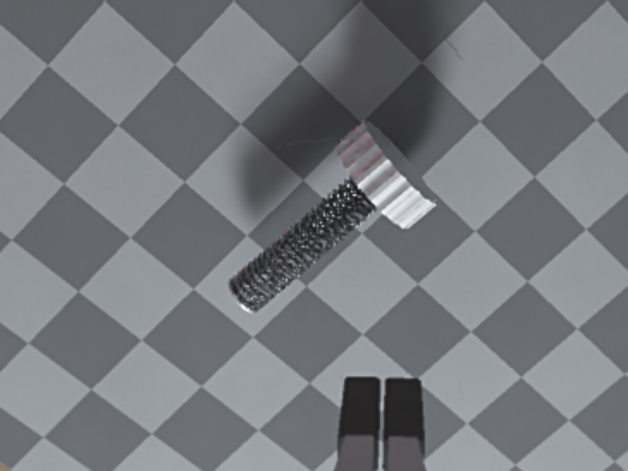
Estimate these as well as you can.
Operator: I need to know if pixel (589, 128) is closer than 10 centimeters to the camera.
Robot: no
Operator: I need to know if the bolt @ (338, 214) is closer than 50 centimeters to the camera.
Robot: yes
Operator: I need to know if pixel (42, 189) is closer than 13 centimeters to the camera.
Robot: no
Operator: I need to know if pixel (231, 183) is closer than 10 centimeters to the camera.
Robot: no
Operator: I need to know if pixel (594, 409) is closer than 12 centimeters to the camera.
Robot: no
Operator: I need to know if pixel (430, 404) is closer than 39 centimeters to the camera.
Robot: yes
